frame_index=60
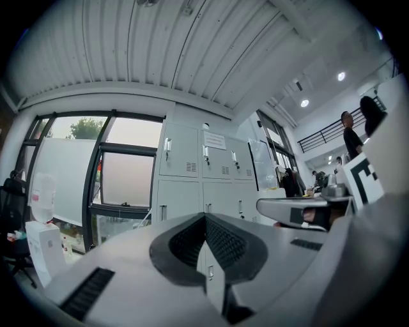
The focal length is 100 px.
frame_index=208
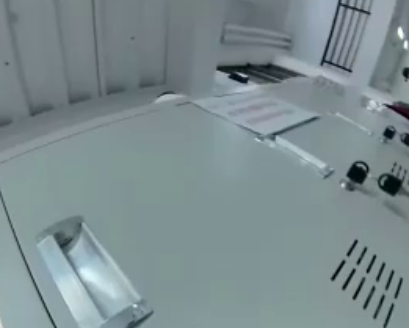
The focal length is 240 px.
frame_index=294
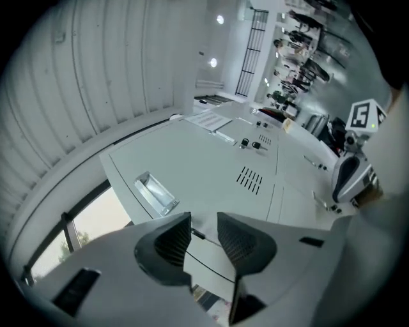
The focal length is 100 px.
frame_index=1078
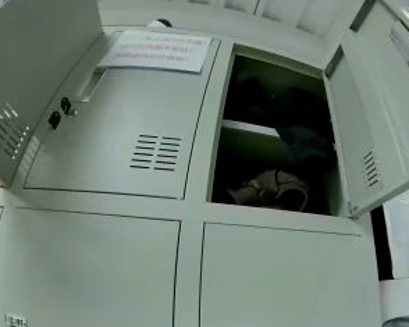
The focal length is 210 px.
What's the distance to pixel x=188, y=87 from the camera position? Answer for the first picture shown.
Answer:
About 1.36 m from the camera.
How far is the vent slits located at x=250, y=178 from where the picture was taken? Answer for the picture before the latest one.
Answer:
Around 0.24 m.
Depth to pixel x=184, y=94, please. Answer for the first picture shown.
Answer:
About 1.41 m from the camera.
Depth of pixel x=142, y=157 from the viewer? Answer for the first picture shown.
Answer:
Looks like 1.29 m.
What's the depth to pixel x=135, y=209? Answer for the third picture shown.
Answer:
It's 0.15 m away.
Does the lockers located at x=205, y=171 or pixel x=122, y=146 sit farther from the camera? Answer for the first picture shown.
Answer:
It's pixel x=122, y=146.
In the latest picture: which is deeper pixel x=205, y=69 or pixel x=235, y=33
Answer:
Pixel x=235, y=33 is further away.
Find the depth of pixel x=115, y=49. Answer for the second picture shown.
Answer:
It's roughly 1.37 m from the lens.
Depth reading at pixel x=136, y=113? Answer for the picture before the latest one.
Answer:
The camera is 1.09 m from pixel x=136, y=113.
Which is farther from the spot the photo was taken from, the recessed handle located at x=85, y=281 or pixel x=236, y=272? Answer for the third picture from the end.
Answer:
Pixel x=236, y=272 is deeper.
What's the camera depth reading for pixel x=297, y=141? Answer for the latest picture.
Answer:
Estimated at 0.39 m.
